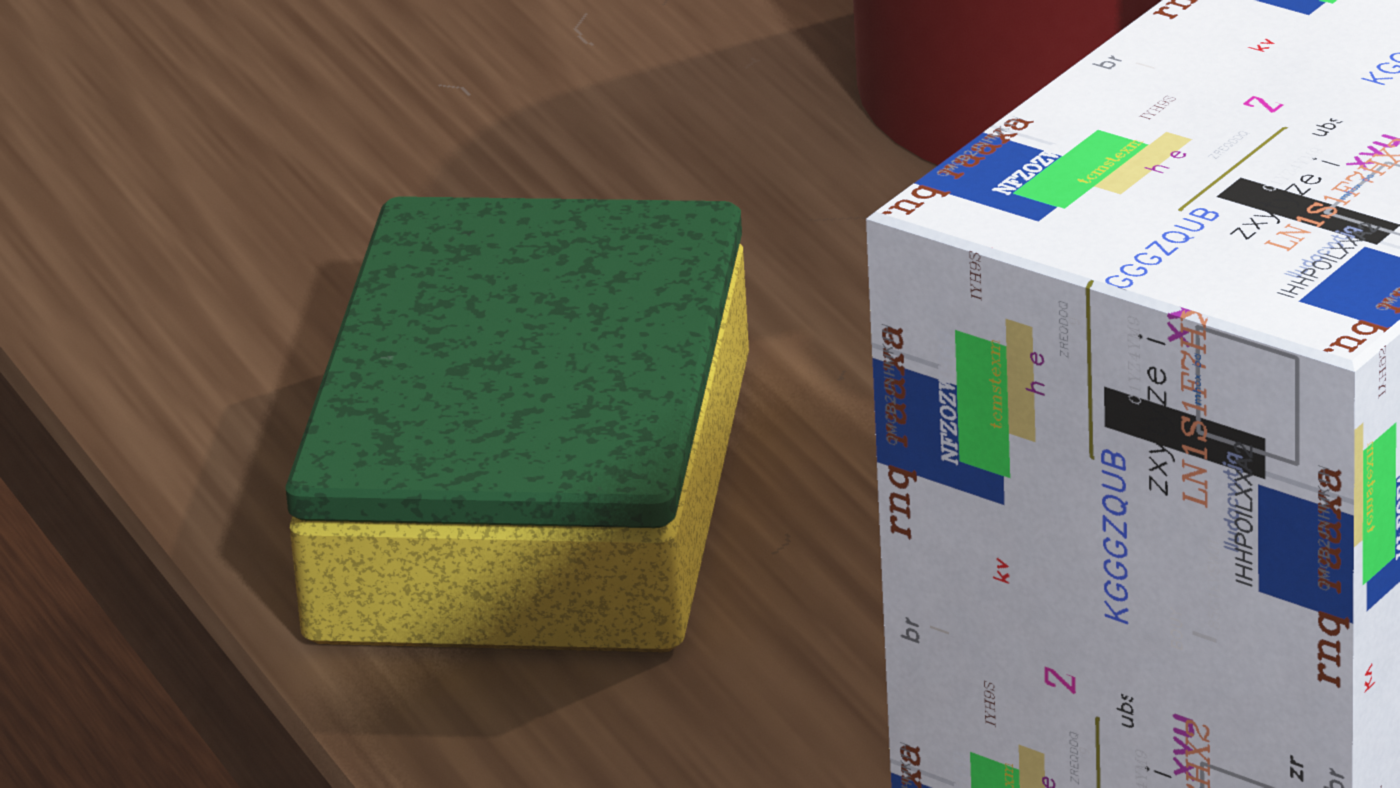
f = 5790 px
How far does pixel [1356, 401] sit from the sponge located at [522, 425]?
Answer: 28.4 cm
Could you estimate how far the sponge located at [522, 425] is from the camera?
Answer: 89.1 cm
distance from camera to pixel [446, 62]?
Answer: 105.7 cm
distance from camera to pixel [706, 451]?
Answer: 90.9 cm
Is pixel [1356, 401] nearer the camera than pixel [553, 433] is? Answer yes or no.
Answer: Yes
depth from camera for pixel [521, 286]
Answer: 92.7 cm
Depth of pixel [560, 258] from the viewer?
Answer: 93.4 cm
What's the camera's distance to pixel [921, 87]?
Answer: 100.8 cm
